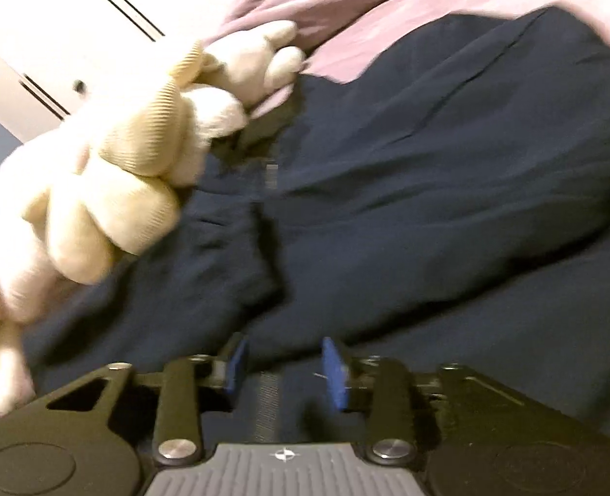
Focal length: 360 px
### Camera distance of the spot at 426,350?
I'd say 144 millimetres.

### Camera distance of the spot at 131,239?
I'd say 512 millimetres.

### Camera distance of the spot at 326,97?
I'd say 352 millimetres.

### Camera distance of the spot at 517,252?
I'd say 137 millimetres.

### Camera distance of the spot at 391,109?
I'd say 264 millimetres.

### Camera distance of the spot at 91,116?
I'd say 526 millimetres.

